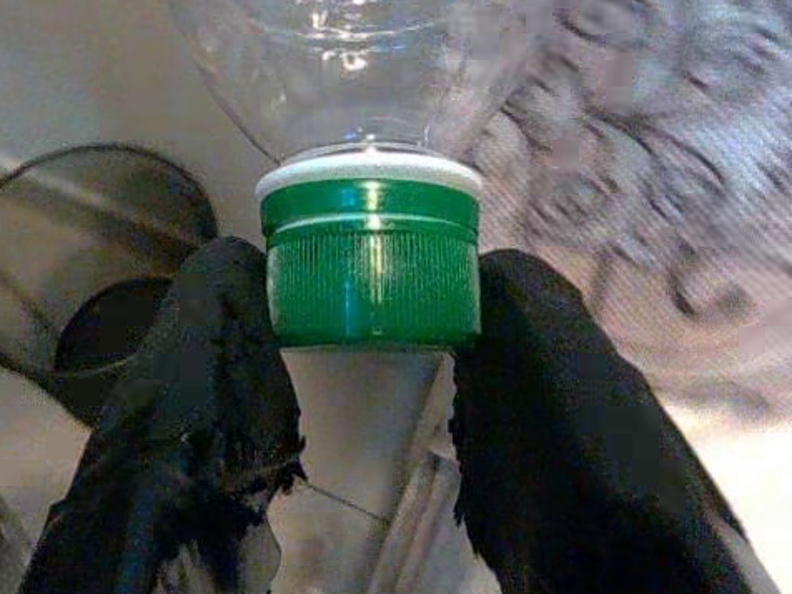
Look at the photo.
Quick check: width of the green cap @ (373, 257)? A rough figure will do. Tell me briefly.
About 1 inch across.
